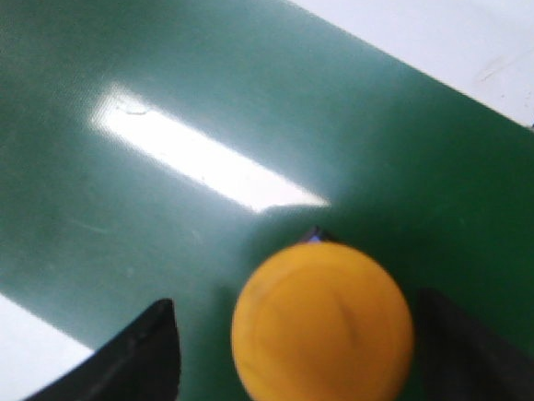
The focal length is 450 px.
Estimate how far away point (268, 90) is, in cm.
17.1
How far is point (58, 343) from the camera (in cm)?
24.3
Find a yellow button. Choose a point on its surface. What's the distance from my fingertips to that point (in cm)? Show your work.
Where the fingertips would meet: at (303, 330), depth ≈ 11.7 cm
Yellow button: at (322, 331), depth ≈ 10.3 cm
Ahead = object depth - fingertip depth = 10.3 - 11.7 = -1.4 cm
Right of the fingertips ≈ 0.4 cm
Down from the fingertips ≈ -0.4 cm
Total distance = √(ahead² + right² + down²) = √((-1.4)² + 0.4² + (-0.4)²) = 1.5 cm
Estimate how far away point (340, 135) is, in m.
0.169
